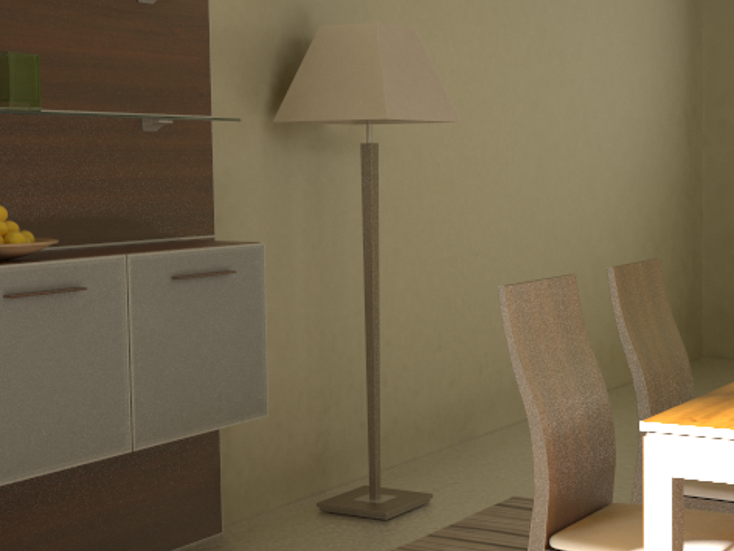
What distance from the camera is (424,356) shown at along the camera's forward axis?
6.04 meters

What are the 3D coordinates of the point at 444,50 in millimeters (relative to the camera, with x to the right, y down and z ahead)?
(344, -996, 6089)

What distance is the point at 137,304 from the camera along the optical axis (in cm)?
404

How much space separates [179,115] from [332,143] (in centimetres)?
91

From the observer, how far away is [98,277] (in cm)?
391

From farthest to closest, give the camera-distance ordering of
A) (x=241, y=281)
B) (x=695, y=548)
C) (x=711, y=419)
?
(x=241, y=281), (x=695, y=548), (x=711, y=419)

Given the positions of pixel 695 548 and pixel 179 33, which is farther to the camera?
pixel 179 33

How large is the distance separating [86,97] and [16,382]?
1038 millimetres

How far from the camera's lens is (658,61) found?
808 centimetres

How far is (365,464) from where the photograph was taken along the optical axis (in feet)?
18.7

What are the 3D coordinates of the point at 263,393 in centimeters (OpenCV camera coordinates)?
(-33, 38, 452)

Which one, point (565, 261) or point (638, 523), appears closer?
point (638, 523)

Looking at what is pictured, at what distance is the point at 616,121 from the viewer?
762cm

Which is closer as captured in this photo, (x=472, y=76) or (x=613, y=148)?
(x=472, y=76)

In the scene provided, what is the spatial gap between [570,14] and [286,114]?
103 inches

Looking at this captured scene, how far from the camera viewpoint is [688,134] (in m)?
8.52

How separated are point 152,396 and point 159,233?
0.70 m

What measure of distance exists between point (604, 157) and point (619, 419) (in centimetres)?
155

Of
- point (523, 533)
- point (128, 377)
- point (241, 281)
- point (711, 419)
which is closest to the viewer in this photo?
point (711, 419)

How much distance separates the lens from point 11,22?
4080 mm

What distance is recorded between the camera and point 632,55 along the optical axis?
776cm

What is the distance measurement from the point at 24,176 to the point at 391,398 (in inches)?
85.6

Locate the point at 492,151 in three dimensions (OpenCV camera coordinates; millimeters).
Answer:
(593, -586, 6469)
